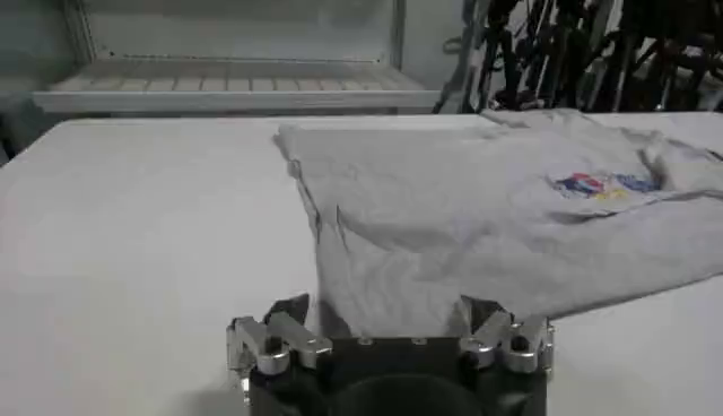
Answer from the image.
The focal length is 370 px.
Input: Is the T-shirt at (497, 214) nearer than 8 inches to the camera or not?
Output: no
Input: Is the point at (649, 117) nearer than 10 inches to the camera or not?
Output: no
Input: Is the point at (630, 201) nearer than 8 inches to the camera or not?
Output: no
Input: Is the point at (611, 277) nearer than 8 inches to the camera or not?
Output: no
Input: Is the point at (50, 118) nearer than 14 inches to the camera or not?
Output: no
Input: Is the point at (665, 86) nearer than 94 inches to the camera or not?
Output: yes
